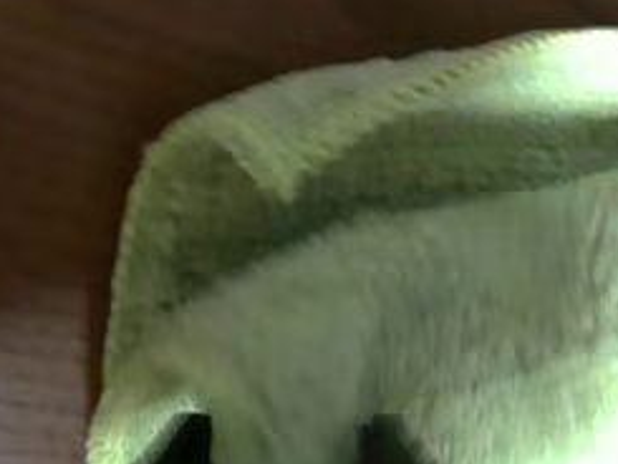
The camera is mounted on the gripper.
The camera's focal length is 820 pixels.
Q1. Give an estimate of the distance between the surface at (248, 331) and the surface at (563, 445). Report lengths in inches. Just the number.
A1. 2.5

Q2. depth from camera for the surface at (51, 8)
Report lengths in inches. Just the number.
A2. 4.1

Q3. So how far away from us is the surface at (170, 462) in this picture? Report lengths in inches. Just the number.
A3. 3.2

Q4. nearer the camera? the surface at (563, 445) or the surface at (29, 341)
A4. surface at (29, 341)

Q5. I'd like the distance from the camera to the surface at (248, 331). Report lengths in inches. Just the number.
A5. 4.0

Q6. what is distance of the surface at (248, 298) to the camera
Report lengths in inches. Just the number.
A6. 4.3

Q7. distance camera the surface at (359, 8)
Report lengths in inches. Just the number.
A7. 5.0

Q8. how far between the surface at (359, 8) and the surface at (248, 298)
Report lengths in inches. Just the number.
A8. 2.0

